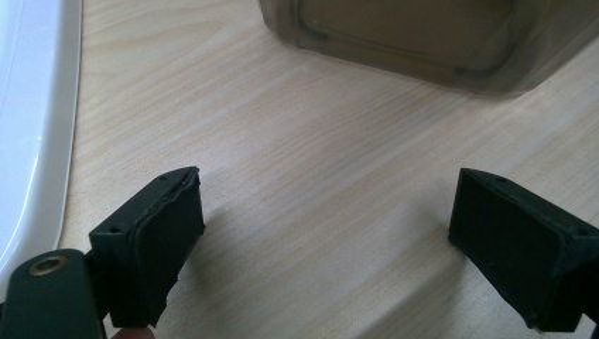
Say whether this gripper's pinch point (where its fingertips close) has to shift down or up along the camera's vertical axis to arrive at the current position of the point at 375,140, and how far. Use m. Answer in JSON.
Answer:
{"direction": "up", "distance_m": 0.019}

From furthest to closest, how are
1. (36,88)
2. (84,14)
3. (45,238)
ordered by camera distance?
1. (84,14)
2. (36,88)
3. (45,238)

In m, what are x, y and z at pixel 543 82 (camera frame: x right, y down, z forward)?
(0.109, -0.039, 0.136)

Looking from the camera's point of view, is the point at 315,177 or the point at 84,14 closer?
the point at 315,177

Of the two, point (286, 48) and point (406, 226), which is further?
point (286, 48)

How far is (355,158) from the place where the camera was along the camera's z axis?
118 millimetres

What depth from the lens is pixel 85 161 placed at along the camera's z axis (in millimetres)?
117

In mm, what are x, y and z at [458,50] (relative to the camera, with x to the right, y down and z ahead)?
(73, -55, 140)

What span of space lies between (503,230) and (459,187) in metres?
0.018

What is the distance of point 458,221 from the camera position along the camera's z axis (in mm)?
89

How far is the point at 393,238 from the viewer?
0.105m

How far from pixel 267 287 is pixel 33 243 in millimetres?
76

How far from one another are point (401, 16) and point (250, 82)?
8.2cm

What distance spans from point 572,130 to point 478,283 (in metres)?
0.080

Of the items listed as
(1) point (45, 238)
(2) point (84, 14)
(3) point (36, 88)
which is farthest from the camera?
(2) point (84, 14)

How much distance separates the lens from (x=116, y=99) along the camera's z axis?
13.0cm

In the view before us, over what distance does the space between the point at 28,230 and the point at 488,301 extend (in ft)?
0.487

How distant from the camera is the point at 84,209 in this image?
0.109 metres

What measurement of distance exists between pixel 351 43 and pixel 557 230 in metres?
0.113

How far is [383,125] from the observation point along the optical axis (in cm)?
12.5

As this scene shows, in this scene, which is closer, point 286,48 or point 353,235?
point 353,235

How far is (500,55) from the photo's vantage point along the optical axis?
0.138 meters

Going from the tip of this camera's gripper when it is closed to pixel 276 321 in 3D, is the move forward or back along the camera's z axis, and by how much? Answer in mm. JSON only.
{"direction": "back", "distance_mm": 20}

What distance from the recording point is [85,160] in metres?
0.117

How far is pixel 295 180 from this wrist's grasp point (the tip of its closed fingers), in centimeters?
1.2

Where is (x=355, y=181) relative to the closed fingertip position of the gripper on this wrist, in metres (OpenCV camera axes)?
(0.011, -0.003, 0.000)

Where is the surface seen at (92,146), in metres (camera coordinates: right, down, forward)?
(-0.082, -0.009, 0.120)
